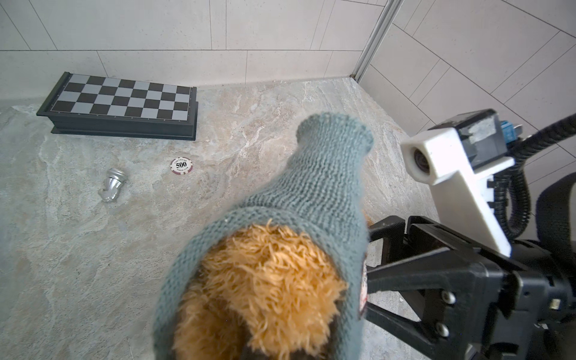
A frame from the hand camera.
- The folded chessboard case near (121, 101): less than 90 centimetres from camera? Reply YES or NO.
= YES
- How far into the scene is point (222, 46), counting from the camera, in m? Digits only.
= 0.51
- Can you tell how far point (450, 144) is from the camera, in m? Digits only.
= 0.12
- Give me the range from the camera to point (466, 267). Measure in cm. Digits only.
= 11
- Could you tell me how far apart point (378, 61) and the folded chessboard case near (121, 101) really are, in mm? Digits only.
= 803
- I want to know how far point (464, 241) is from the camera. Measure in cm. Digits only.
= 14
